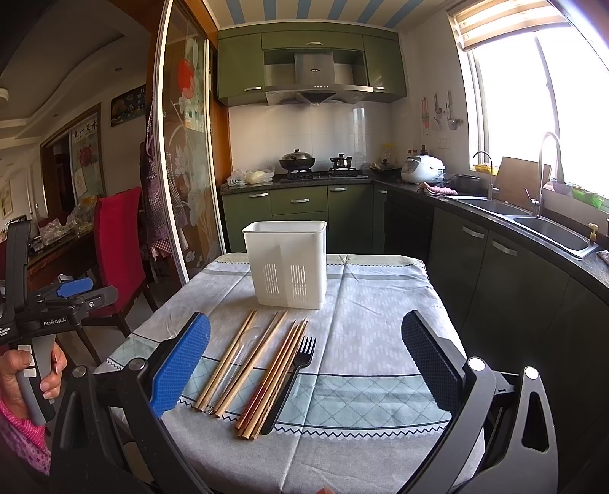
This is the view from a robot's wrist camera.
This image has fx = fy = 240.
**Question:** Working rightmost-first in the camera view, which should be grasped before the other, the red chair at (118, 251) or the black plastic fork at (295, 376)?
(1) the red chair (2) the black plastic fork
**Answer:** 2

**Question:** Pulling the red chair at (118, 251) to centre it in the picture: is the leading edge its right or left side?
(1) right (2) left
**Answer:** 1

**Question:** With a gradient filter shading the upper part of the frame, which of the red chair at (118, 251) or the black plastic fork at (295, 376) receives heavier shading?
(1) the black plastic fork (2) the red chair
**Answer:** 2

